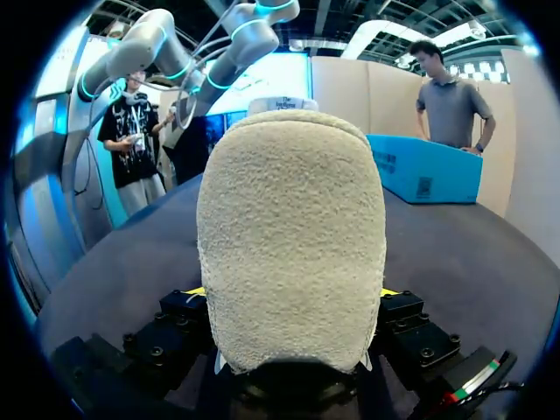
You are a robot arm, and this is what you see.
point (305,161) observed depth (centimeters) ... 5.4
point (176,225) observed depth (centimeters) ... 27.7
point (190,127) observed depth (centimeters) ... 154.3
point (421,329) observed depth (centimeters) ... 5.1
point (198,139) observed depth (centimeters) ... 172.3
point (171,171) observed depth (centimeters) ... 204.9
